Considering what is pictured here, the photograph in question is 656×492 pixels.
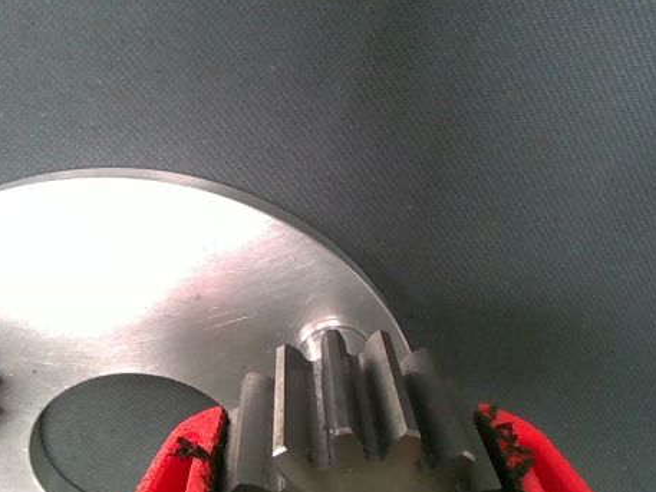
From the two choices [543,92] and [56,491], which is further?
[56,491]

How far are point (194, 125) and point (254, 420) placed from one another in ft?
0.18

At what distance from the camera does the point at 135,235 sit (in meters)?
0.10

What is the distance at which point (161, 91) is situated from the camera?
101 millimetres

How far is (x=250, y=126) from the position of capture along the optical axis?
10.5cm

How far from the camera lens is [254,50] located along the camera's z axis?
100 millimetres

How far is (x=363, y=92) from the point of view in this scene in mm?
105

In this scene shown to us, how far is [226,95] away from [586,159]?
74 millimetres

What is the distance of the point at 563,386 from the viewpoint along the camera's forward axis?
0.461 ft

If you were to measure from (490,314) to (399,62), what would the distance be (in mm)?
61

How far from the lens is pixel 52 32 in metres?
0.10

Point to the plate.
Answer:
(151, 270)

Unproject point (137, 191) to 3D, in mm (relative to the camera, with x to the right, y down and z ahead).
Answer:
(-35, -10, 101)

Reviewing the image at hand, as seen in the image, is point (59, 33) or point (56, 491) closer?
point (59, 33)

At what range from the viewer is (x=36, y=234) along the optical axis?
3.99 inches

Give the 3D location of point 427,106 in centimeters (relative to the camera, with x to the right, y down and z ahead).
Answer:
(1.9, -2.6, 10.8)

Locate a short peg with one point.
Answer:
[317, 340]

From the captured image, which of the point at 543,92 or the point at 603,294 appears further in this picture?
the point at 603,294

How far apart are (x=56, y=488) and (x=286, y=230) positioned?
0.09m
